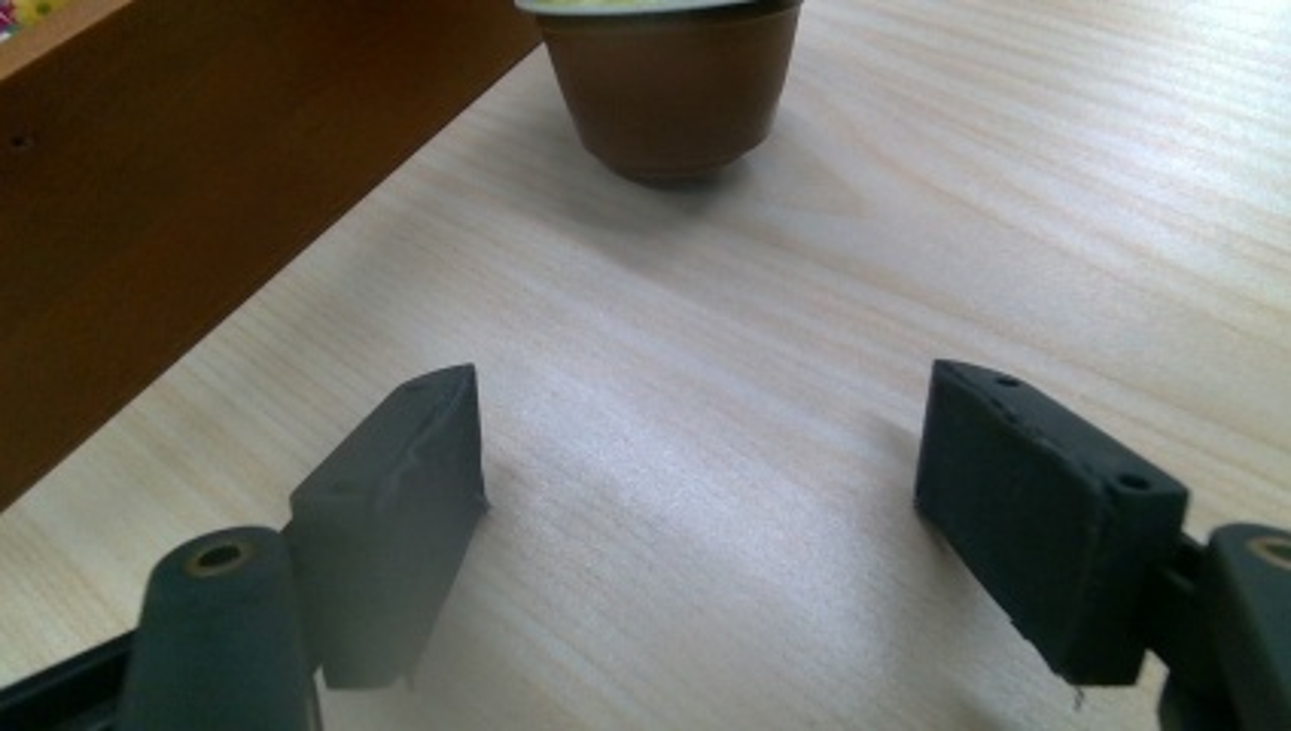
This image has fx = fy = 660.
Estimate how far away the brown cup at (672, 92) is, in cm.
11.5
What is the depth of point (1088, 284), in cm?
12.2
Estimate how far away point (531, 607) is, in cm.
10.0
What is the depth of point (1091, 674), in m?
0.07
